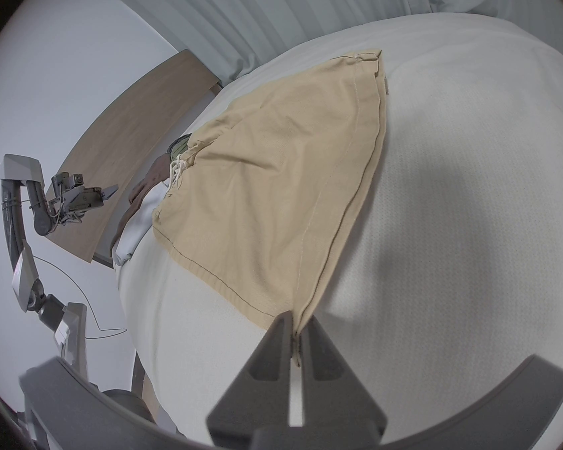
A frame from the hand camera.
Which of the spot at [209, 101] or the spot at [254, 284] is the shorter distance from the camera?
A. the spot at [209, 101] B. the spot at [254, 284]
B
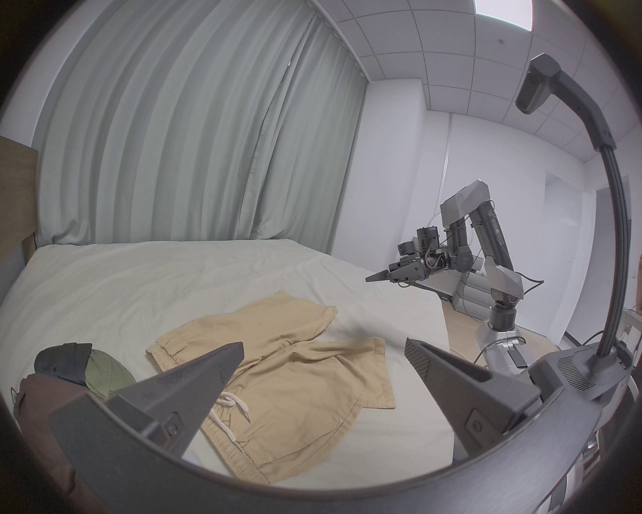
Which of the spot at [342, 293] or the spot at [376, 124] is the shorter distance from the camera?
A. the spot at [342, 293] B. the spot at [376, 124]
A
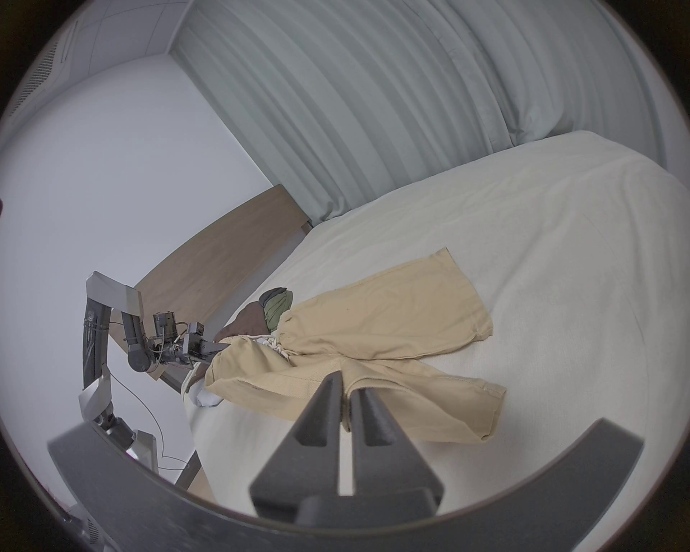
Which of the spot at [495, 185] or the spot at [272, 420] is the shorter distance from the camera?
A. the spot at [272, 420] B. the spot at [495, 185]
A
